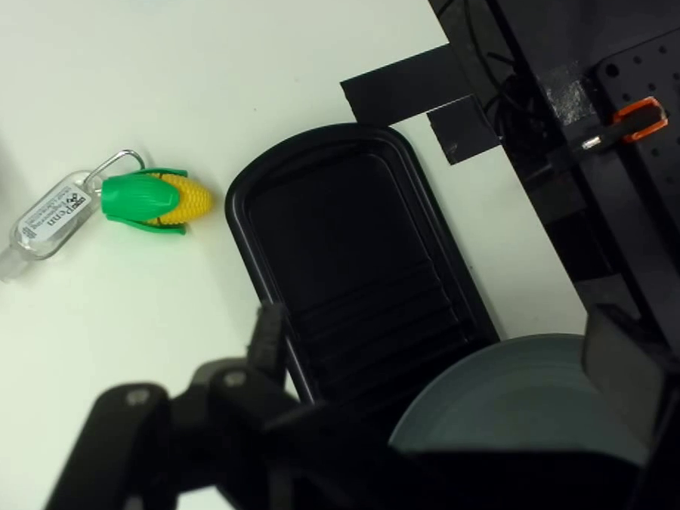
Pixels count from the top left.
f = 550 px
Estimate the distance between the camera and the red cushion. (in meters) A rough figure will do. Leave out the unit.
Not in the image.
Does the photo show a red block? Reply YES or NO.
NO.
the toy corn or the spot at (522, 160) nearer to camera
toy corn
